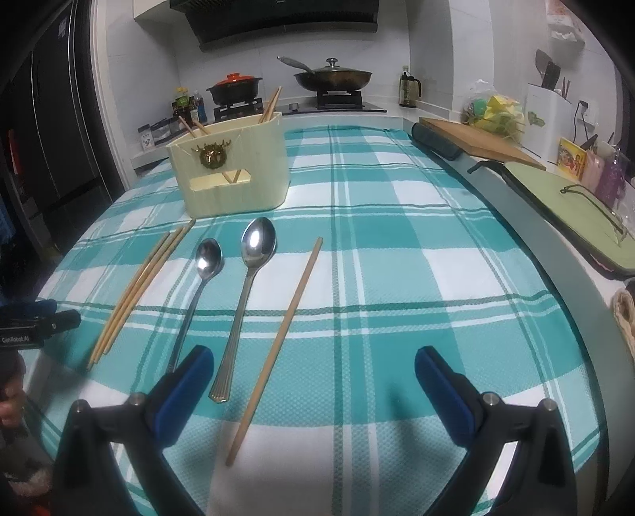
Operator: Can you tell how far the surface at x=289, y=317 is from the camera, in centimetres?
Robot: Approximately 20.2 cm
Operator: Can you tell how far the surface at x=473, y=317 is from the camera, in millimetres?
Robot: Approximately 179 mm
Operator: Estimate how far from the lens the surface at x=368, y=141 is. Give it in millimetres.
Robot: Approximately 565 mm
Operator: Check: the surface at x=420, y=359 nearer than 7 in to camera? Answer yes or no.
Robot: Yes
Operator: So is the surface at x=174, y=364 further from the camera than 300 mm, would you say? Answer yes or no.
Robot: No
